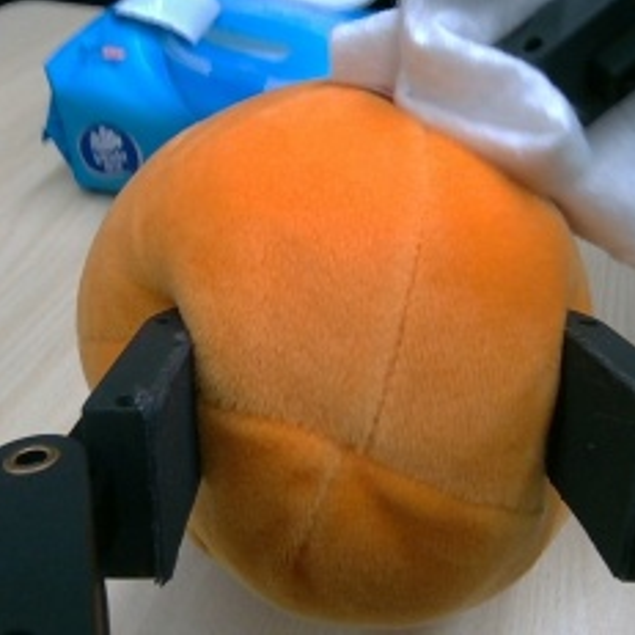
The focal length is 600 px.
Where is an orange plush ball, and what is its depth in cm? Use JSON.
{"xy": [366, 270], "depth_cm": 7.9}
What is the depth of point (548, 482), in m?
0.091
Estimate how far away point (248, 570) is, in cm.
8.7
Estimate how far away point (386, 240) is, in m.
0.079
